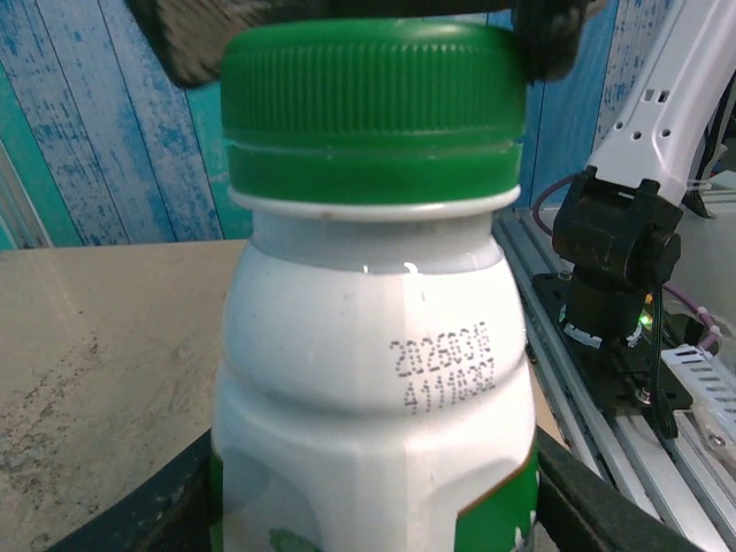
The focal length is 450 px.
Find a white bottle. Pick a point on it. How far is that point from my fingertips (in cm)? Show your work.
Where the fingertips would meet: at (373, 432), depth ~ 9.5 cm
White bottle: at (368, 391), depth ~ 5.0 cm
Ahead = object depth - fingertip depth = 5.0 - 9.5 = -4.5 cm
Right of the fingertips ~ -0.1 cm
Down from the fingertips ~ -2.0 cm
Straight-line distance = sqrt(ahead**2 + right**2 + down**2) = sqrt((-4.5)**2 + (-0.1)**2 + (-2.0)**2) = 4.9 cm
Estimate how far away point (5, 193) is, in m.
0.672
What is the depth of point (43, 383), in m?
0.415
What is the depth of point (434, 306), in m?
0.052
